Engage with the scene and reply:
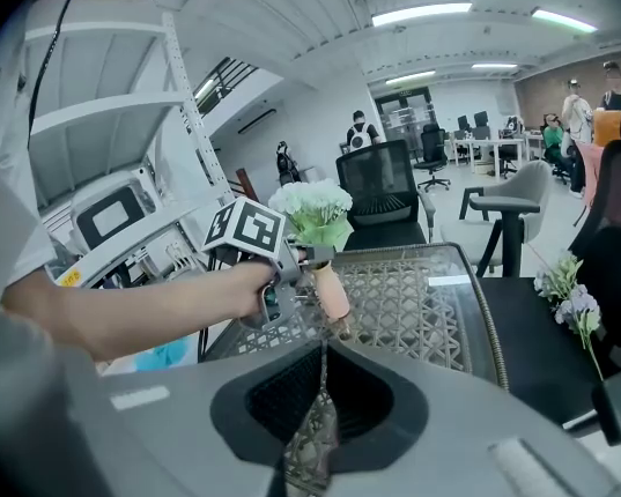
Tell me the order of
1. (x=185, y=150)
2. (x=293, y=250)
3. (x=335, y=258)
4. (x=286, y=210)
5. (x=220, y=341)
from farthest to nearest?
(x=185, y=150), (x=335, y=258), (x=220, y=341), (x=286, y=210), (x=293, y=250)

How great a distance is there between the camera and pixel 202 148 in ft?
1.88

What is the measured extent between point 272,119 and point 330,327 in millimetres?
4816

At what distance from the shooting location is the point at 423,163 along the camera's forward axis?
8.310 feet

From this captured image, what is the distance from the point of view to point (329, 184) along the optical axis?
27.9 cm

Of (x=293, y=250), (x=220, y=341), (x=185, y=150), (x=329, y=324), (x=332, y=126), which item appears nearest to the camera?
(x=293, y=250)

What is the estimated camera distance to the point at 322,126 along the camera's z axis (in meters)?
3.54

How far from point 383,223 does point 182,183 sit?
1275mm

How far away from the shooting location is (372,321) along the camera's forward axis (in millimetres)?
322

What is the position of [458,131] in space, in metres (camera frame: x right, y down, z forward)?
(3.303, -2.769, 2.762)

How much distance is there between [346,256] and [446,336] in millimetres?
393

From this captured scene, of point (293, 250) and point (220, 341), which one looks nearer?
point (293, 250)

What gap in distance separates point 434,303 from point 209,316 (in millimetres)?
380

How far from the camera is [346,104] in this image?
316.9cm

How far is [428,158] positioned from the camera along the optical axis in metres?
2.54

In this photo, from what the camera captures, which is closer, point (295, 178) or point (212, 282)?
point (212, 282)

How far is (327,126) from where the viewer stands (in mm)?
3505

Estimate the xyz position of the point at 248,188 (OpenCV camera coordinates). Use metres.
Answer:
(-1.432, -1.356, 3.828)

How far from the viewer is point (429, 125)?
7.690ft

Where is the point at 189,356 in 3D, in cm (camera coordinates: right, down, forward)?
(-39.2, 33.4, 44.5)

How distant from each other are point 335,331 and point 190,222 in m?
1.06

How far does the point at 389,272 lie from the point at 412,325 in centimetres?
17.2
